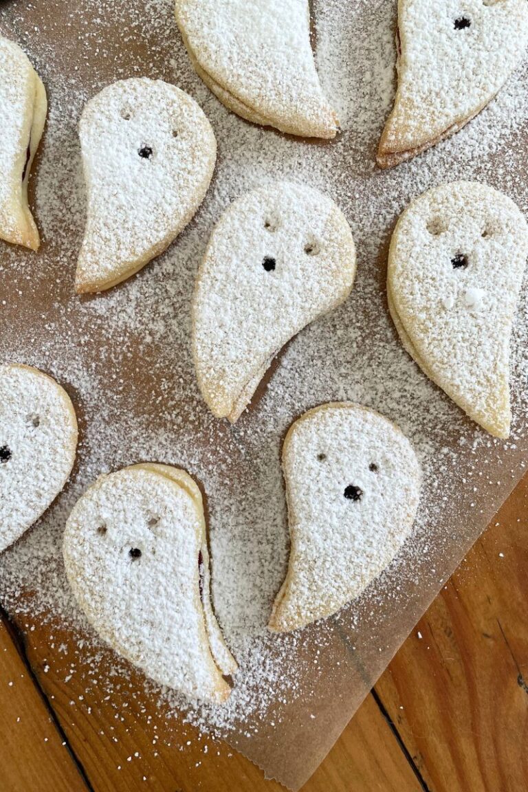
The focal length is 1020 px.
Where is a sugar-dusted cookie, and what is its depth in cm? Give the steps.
Position in the image: (266, 287)
Endpoints: (207, 401), (313, 189)
Apparent size = sqrt((313 - 207)**2 + (401 - 189)**2) = 237 px
Actual size ~ 7.2 cm
Depth = focal length * actual size / apparent size = 1020 * 7.2 / 237 = 31.0 cm
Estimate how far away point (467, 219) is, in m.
0.313
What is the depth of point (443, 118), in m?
0.315
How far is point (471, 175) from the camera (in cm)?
32.2
